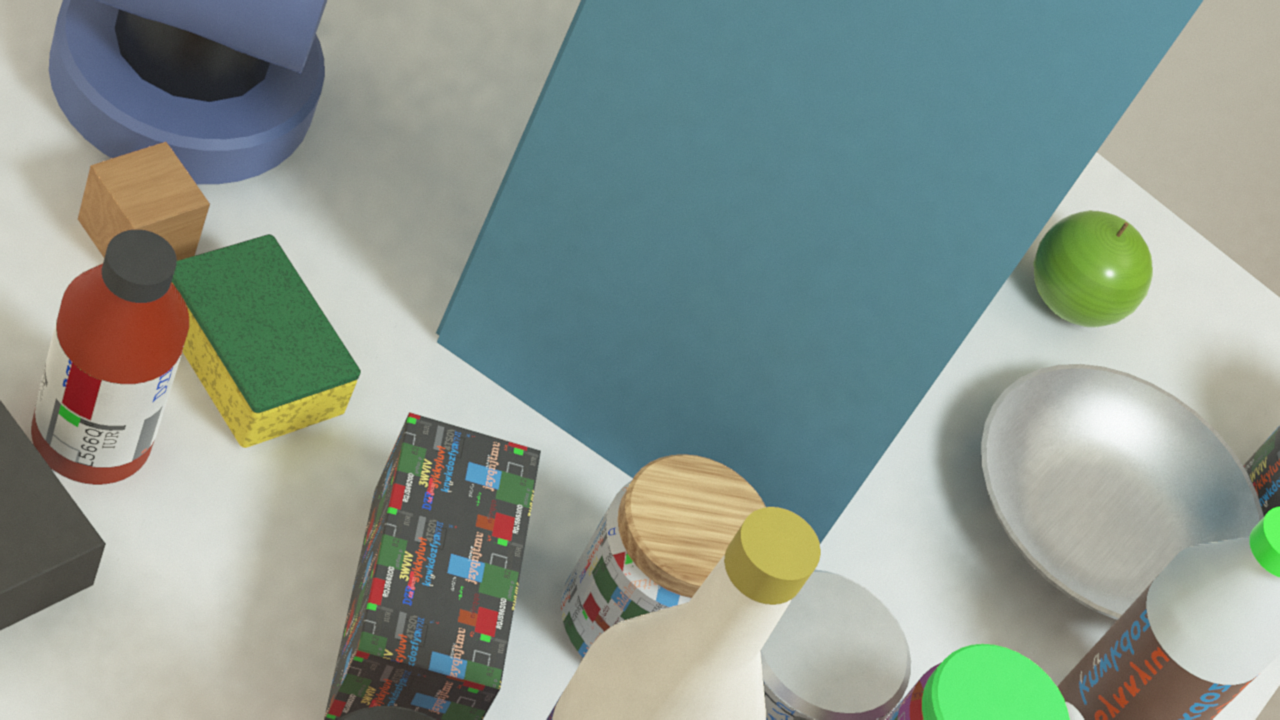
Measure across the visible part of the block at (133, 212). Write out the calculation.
Actual size ≈ 6.3 cm
Edges: (84, 228), (201, 191)
Size in pixels = √((201 - 84)² + (228 - 191)²) = 123 px
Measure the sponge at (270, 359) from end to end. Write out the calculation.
Actual size ≈ 9.7 cm
Edges: (205, 253), (310, 424)
Size in pixels = √((310 - 205)² + (424 - 253)²) = 201 px
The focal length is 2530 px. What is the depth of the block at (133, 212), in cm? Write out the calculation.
Distance from the camera = focal length × actual size / size in pixels = 2530 × 6.3 / 123 = 129.6 cm
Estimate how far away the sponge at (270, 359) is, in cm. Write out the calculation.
Distance from the camera = focal length × actual size / size in pixels = 2530 × 9.7 / 201 = 122.1 cm
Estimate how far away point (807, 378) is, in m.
1.16
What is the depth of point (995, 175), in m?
1.04
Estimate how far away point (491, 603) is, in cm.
111.3
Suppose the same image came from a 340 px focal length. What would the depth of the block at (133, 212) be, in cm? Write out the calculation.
Distance from the camera = focal length × actual size / size in pixels = 340 × 6.3 / 123 = 17.4 cm
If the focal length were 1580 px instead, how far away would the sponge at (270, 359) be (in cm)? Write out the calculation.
Distance from the camera = focal length × actual size / size in pixels = 1580 × 9.7 / 201 = 76.2 cm
